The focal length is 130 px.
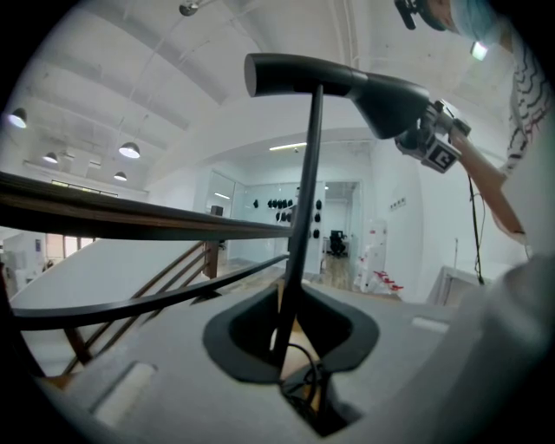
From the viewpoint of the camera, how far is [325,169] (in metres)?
3.33

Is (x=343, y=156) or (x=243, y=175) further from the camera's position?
(x=243, y=175)

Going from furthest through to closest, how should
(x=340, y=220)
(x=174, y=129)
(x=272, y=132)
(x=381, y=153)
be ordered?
(x=340, y=220), (x=174, y=129), (x=381, y=153), (x=272, y=132)

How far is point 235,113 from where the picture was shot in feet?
6.76

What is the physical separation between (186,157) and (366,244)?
14.976ft

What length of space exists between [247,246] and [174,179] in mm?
2983

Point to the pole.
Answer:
(304,199)

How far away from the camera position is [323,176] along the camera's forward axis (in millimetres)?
3320

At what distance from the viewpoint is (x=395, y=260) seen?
147.0cm

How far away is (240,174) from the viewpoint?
12.840 ft

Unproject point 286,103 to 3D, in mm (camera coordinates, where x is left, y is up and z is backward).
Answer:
(-31, 1772, -1606)

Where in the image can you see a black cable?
(314, 374)

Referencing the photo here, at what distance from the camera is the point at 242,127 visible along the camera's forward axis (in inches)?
73.70

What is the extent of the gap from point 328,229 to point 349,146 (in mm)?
3585

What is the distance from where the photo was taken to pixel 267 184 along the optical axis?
3.88 meters

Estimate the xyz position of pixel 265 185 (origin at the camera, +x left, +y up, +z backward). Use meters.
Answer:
(0.573, 1.069, -3.920)

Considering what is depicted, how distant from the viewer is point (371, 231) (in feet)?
6.75

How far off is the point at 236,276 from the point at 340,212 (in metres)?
5.82

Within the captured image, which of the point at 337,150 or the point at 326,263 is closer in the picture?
the point at 337,150
